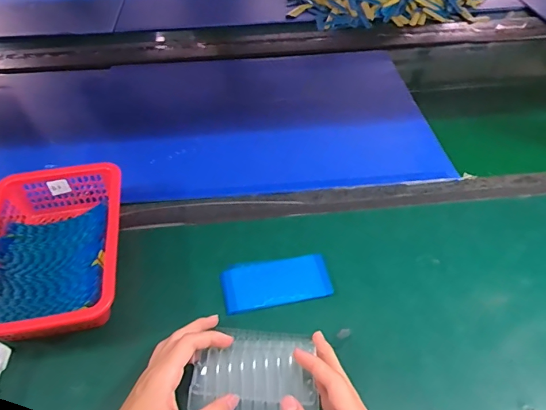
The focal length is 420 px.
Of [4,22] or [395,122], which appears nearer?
[395,122]

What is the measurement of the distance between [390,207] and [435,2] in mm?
675

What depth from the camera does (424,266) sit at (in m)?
0.509

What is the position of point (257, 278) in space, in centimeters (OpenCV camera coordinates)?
(-1.8, 8.7, 48.7)

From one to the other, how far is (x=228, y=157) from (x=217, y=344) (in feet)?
1.047

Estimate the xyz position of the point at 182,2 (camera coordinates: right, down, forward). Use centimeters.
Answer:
(-23.1, -51.3, 104.9)

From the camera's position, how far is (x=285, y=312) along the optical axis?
46.8 cm

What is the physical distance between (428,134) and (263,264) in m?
0.364

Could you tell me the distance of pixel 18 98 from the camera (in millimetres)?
694

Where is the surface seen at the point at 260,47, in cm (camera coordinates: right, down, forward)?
(-2.6, -33.0, 87.4)

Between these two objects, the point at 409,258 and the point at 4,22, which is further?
the point at 4,22

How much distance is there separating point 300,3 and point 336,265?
752 millimetres

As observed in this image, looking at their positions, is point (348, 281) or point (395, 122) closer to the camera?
point (348, 281)

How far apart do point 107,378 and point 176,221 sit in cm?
21.0

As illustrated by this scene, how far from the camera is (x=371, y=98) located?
74.1cm

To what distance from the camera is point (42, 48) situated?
816mm

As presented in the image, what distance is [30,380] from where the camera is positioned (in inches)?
16.20

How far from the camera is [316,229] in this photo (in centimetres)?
54.6

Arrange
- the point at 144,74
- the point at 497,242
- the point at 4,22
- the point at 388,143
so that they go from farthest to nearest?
the point at 4,22 → the point at 144,74 → the point at 388,143 → the point at 497,242

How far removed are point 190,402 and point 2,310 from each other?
0.208m

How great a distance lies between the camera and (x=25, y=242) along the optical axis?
0.455 m

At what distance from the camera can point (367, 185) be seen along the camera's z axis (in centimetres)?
60.5

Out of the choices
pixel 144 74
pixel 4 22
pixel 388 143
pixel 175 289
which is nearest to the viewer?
pixel 175 289
